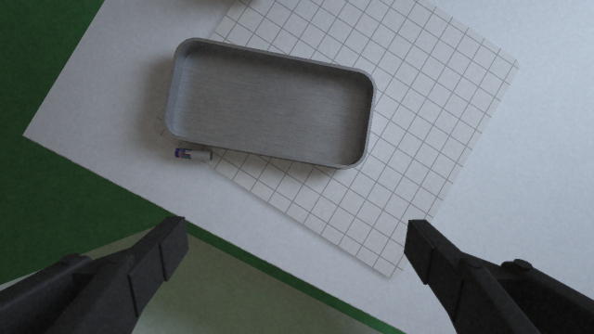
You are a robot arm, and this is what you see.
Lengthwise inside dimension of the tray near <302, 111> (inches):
11.1 inches
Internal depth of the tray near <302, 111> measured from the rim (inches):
1.0 inches
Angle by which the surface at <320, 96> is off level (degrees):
0 deg
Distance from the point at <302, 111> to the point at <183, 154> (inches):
7.2 inches
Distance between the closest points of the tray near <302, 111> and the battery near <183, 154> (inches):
0.3 inches
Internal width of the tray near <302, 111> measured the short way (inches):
5.4 inches
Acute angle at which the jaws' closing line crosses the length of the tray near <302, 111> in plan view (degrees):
9 deg
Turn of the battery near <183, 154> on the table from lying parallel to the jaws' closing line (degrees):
6 deg
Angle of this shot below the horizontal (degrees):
86 deg
